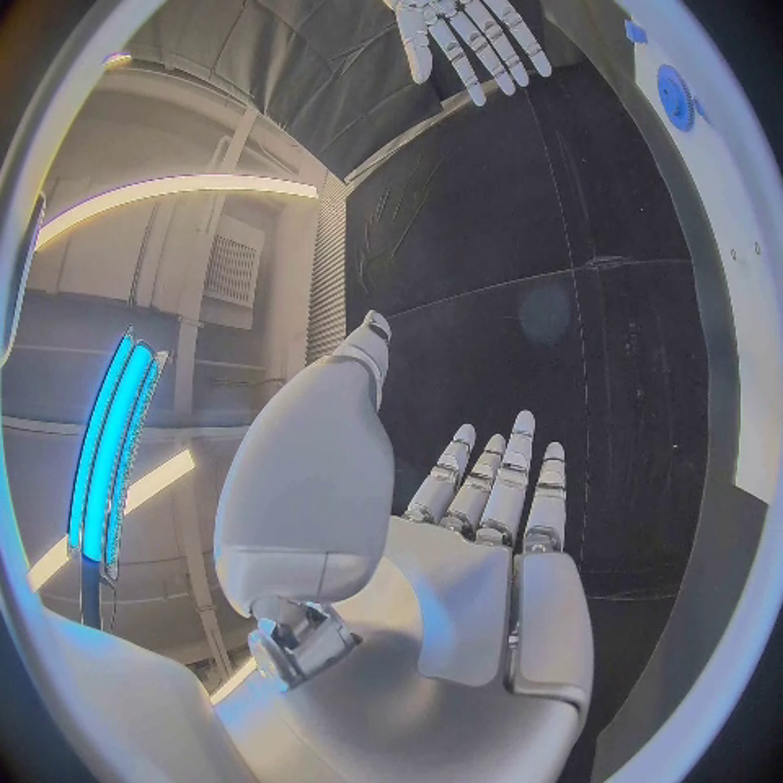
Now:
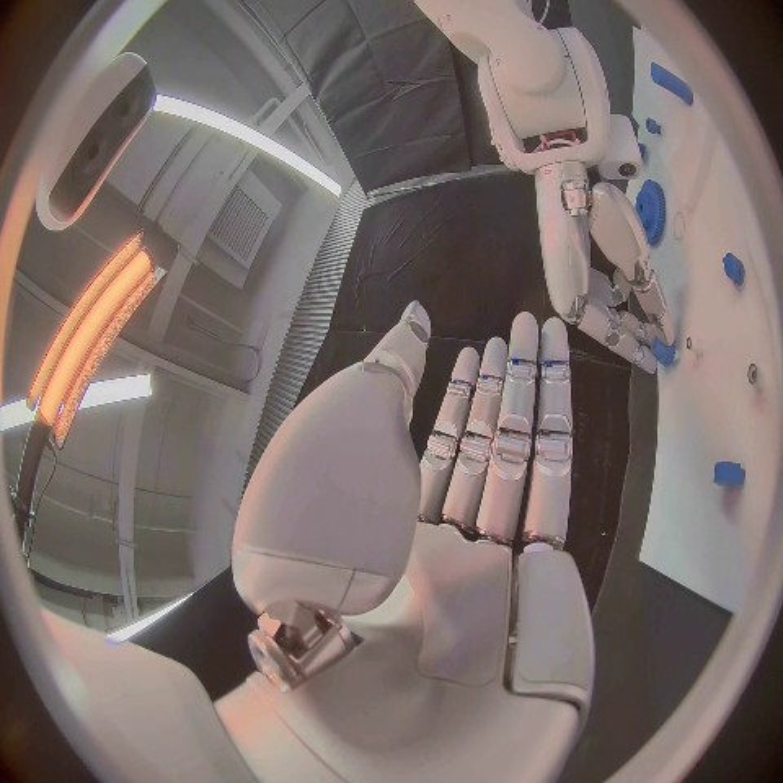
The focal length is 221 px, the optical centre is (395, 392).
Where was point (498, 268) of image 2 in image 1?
[504, 198]
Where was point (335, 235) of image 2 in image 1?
[325, 236]
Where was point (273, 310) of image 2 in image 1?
[287, 335]
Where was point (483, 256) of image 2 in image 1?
[485, 192]
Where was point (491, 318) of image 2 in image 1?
[511, 255]
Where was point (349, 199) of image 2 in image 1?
[328, 195]
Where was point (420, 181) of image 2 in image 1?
[394, 144]
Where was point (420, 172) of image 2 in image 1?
[391, 134]
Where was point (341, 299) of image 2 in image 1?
[350, 296]
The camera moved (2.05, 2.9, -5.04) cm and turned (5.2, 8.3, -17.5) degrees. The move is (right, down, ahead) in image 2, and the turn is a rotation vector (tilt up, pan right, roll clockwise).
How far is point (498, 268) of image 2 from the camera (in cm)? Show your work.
Match in image 1: (504, 198)
Lens distortion: too large to triangulate
Estimated depth ≈ 72.4 cm
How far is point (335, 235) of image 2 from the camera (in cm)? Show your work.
Match in image 1: (325, 236)
Lens distortion: too large to triangulate
Estimated depth ≈ 137.8 cm
